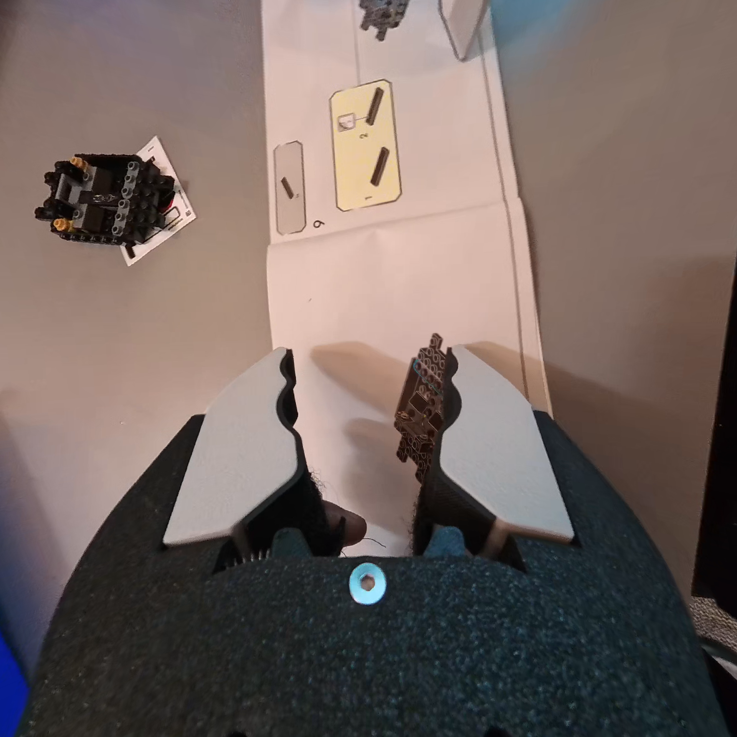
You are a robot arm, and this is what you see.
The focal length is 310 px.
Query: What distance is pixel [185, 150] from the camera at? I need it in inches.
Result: approximately 7.5 inches
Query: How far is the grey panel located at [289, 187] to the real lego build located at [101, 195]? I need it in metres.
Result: approximately 0.119 metres
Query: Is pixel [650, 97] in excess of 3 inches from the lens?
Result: yep
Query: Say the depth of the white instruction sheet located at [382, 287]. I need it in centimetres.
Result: approximately 15.7 centimetres
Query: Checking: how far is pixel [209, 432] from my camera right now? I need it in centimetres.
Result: approximately 8.4 centimetres
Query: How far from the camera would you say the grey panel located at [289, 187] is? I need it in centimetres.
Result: approximately 17.4 centimetres
